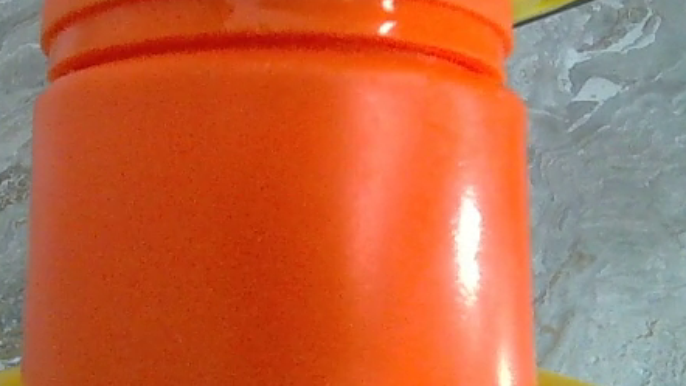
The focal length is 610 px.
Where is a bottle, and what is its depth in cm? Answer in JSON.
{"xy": [273, 296], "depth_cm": 4.9}
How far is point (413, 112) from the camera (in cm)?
5.1
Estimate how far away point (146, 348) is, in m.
0.050
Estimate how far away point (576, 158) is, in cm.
38.0
